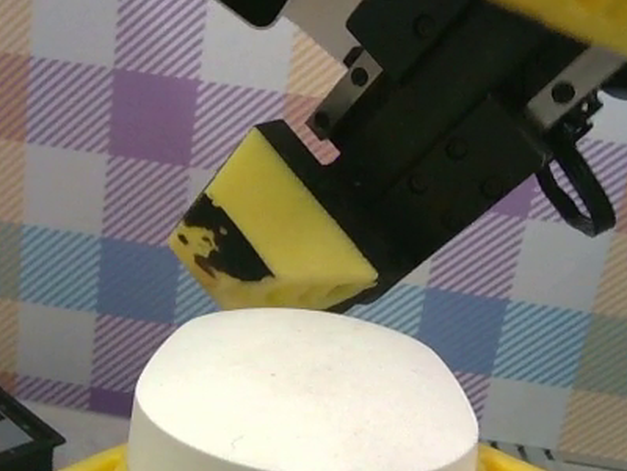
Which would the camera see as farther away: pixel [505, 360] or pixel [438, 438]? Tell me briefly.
My answer is pixel [505, 360].

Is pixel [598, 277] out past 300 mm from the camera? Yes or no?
yes

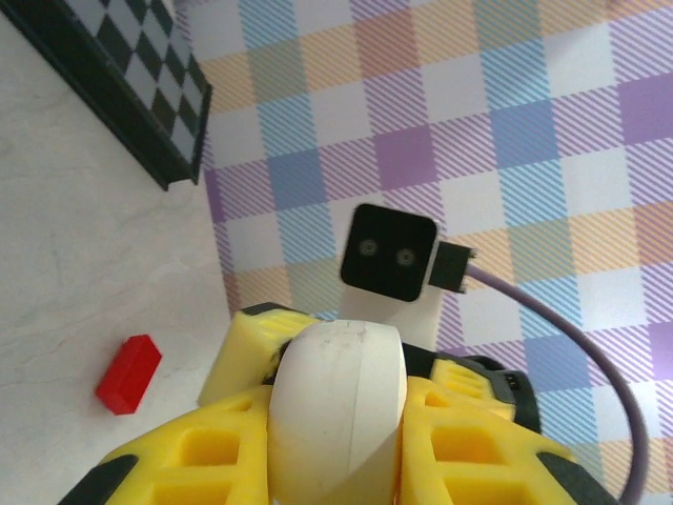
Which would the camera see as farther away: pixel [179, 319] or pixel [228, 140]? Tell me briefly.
My answer is pixel [228, 140].

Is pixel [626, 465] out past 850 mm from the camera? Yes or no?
no

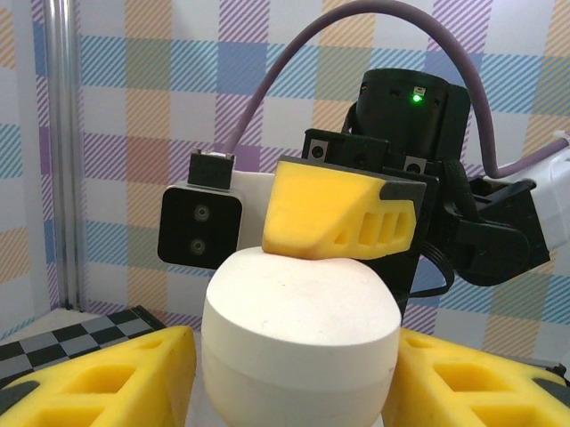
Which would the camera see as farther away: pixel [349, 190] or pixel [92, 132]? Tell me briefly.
My answer is pixel [92, 132].

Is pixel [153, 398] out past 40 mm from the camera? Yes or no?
yes

